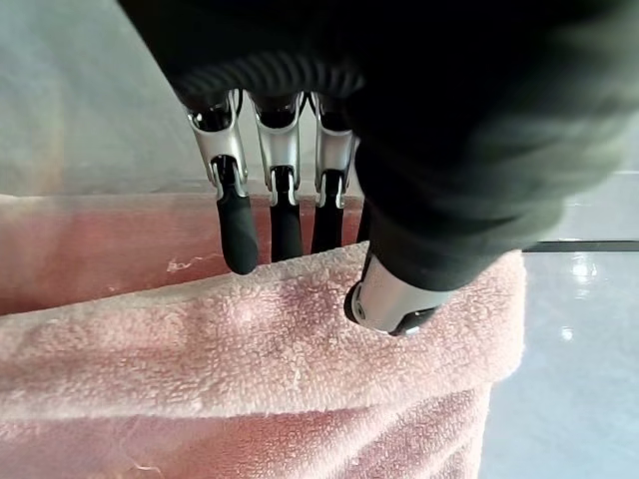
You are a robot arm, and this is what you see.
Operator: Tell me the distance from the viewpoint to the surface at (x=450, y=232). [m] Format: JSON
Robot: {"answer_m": 0.060}
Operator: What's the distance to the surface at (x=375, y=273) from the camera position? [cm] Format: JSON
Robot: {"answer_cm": 8.9}
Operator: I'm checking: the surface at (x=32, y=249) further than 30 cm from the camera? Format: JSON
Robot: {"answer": false}
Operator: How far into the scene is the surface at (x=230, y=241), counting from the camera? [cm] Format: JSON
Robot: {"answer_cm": 14.4}
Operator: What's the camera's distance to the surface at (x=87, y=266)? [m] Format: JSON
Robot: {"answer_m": 0.168}
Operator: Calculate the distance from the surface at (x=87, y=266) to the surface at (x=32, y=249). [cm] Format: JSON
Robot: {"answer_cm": 3.5}
